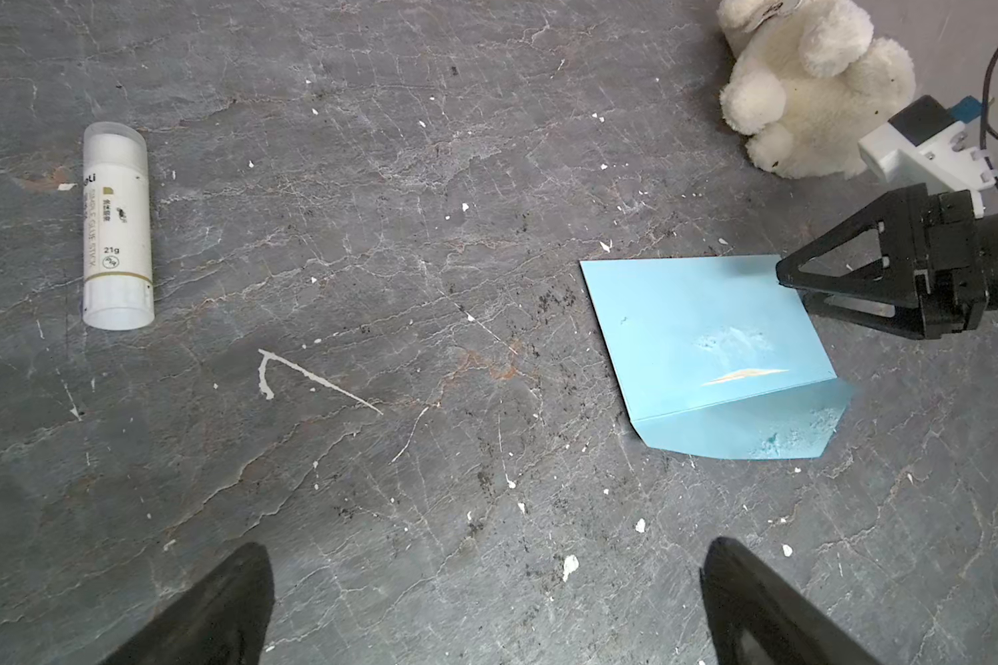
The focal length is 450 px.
Prompt: In the wrist cam view, is the white glue stick at [114, 149] up or down from where the gripper points, and by how much? Report lengths in metres.
Response: 0.058 up

Prompt: Should the hand be moved left or right to match up with the light blue paper envelope at [733, 388]?
Response: right

Prompt: How far left or right of the fingertips is the white glue stick at [114, 149]? Report lengths in metres.
Response: 0.181 to the left

Prompt: What's the z-distance of the light blue paper envelope at [733, 388] from the camera? Report lengths in metres.
Response: 0.329

Prompt: How much farther forward along the gripper's axis is the white glue stick at [114, 149] than the fingertips? Report lengths in metres.
Response: 0.171

